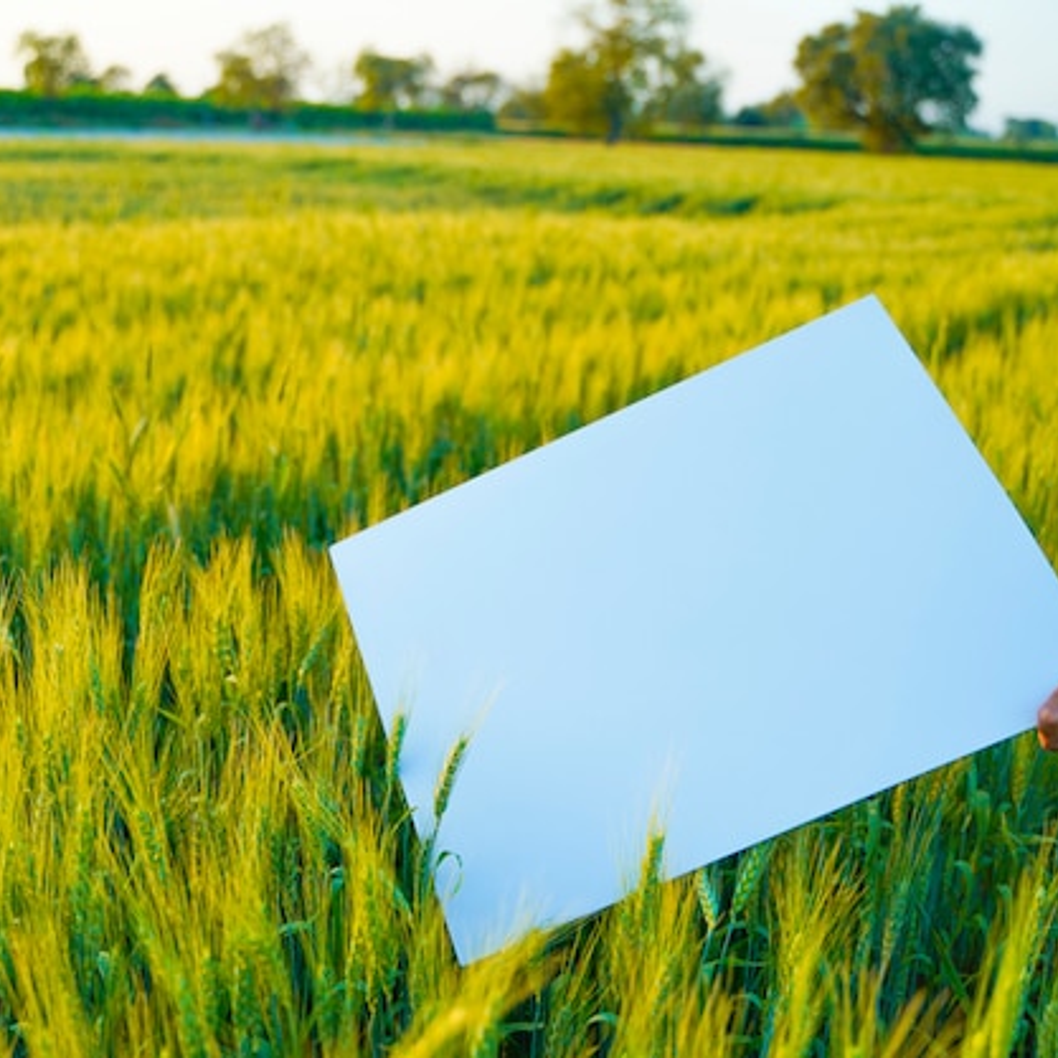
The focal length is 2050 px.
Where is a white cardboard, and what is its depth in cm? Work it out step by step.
Position in the image: (706, 627)
Opposite edges: (402, 757), (1003, 498)
Span in the image = sqrt((1003 - 402)^2 + (757 - 498)^2) = 654 px
True span: about 53.0 cm
Depth = focal length * true span / span in the image = 2050 * 53.0 / 654 = 166.1 cm
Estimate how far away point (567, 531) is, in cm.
177.4
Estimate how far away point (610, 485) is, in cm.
178.8
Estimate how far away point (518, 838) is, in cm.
158.1
